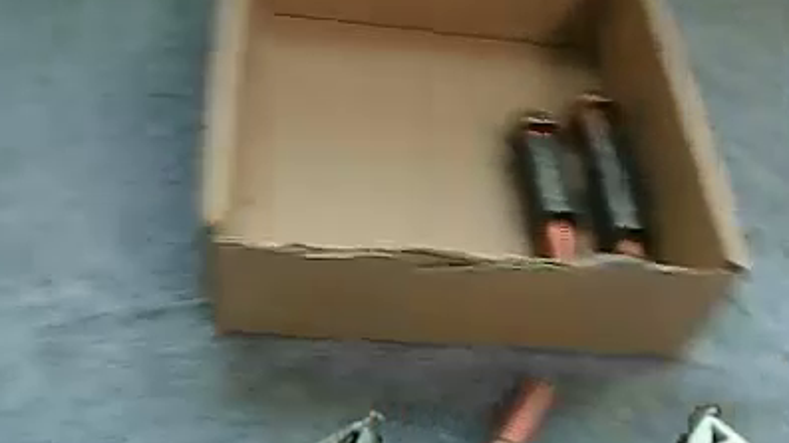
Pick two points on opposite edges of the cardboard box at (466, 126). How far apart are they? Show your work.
Real size ≈ 15.1 cm
Edge pixels: (208, 113), (710, 140)
Size in the image = √((710 - 208)² + (140 - 113)²) = 503 px
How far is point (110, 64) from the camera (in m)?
0.327
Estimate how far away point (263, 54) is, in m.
0.337
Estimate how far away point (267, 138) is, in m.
0.315
